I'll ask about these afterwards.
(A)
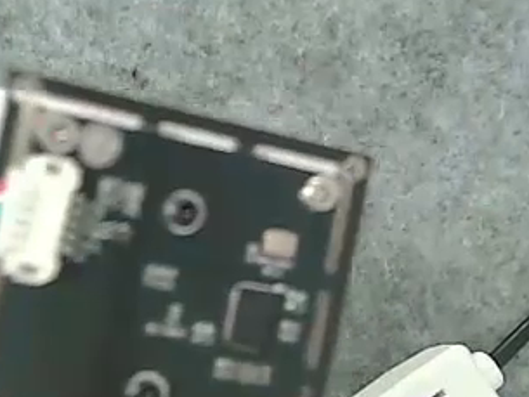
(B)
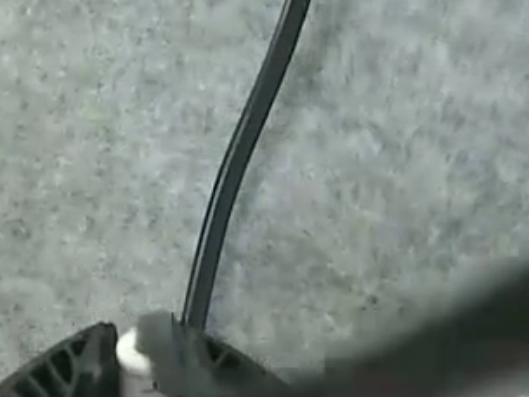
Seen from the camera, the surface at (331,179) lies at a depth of 177 mm.
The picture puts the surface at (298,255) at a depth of 175 mm.
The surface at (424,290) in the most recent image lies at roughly 175 mm from the camera.
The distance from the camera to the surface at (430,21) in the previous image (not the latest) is 262 mm.
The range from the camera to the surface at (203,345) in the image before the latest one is 85 mm.
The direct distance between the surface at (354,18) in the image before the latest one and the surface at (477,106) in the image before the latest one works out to 48 mm.
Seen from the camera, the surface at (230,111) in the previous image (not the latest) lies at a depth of 244 mm.
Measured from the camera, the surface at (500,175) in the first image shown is 256 mm away.
